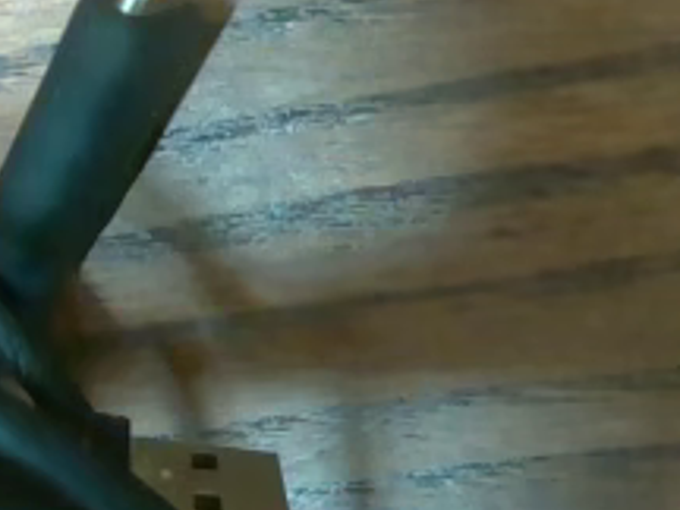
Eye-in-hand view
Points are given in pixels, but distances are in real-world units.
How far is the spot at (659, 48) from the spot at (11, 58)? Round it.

Estimated: 6 centimeters.

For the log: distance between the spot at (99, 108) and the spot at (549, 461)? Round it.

I get 5 centimeters.

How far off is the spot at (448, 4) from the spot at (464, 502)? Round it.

Straight line: 5 centimeters.

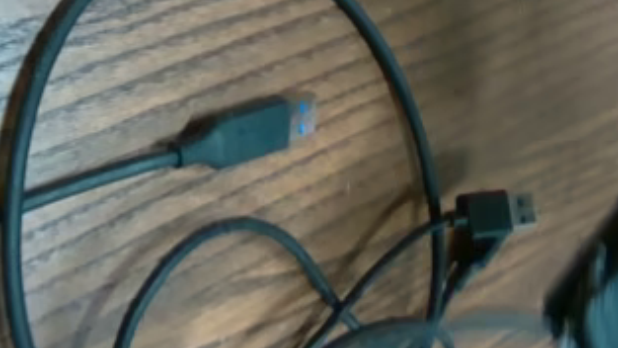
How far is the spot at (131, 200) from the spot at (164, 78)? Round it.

Estimated: 3 centimeters.

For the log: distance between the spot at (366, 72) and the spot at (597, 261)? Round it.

I get 10 centimeters.

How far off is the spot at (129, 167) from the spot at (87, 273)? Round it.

Straight line: 3 centimeters.

